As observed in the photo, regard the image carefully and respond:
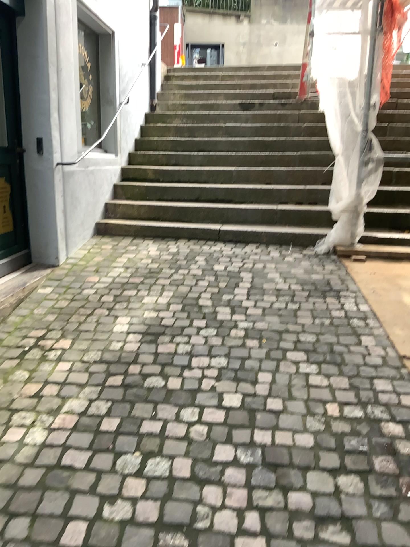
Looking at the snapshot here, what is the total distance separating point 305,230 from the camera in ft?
14.0

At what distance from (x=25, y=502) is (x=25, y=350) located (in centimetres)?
107

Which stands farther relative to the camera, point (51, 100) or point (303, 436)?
point (51, 100)

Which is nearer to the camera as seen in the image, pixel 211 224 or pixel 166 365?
pixel 166 365

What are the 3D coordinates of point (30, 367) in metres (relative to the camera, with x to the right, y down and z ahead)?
(-0.91, 0.52, 2.39)

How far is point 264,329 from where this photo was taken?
8.95 feet

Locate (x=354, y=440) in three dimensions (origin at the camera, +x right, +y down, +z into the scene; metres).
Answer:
(0.62, 0.71, 1.87)

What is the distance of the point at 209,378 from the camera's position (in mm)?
2287

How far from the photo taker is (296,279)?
3387mm

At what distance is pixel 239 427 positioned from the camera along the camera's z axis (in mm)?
1957

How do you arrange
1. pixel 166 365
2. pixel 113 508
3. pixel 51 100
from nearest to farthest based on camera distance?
pixel 113 508 < pixel 166 365 < pixel 51 100

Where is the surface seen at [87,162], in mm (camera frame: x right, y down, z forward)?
(-1061, -956, 4145)

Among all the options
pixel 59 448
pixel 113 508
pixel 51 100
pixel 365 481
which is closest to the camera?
pixel 113 508

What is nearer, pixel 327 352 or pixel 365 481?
pixel 365 481

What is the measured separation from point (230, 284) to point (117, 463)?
5.86 ft

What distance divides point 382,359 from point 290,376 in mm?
529

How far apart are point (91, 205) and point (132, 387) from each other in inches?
100

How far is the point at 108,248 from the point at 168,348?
1789 mm

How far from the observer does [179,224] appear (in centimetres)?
457

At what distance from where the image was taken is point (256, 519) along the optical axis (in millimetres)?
1540

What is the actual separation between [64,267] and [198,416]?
2072 mm

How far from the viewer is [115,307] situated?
9.90 feet

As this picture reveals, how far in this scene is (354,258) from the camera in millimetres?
3736
